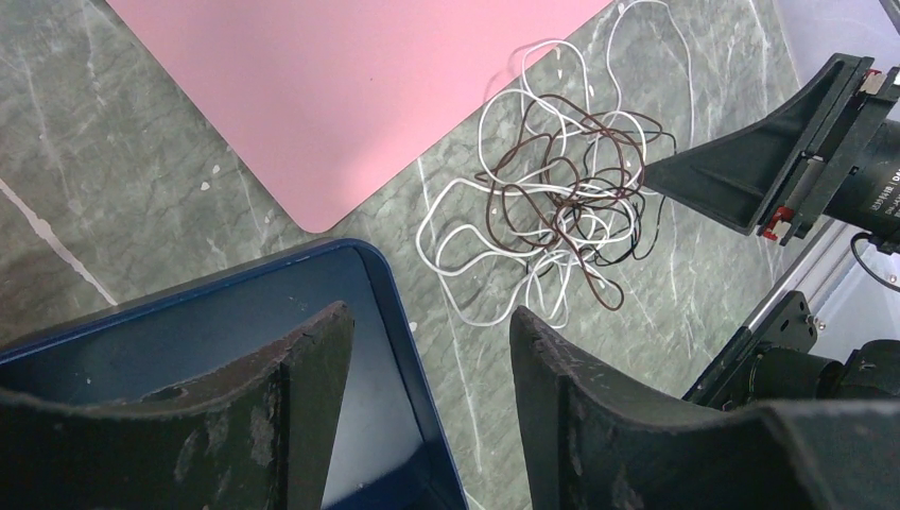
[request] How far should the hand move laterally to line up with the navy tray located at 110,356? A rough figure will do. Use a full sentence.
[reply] Taken left-right from the claw, the navy tray located at 110,356 is located 16 cm left.
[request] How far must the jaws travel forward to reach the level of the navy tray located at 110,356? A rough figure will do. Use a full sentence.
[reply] The along-axis distance from the fingertips to the navy tray located at 110,356 works out to 2 cm.
